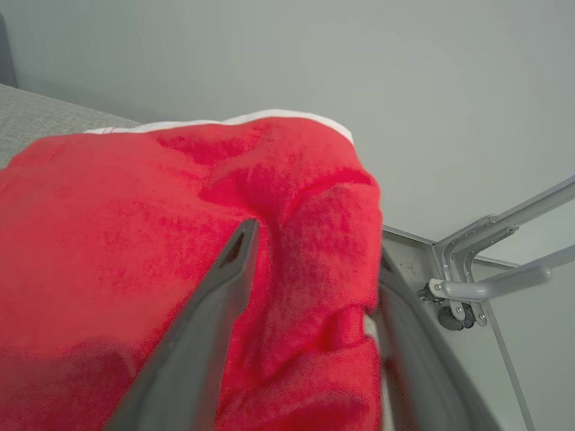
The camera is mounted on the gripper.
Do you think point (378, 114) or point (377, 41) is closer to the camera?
Point (377, 41)
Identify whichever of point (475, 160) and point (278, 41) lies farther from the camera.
Point (475, 160)
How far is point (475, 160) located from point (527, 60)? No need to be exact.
21 cm
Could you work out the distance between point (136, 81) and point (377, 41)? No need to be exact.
33 cm
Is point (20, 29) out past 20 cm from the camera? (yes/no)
Yes
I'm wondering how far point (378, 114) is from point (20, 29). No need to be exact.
48 cm
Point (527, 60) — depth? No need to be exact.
38 cm
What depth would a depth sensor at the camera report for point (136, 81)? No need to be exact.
41 cm
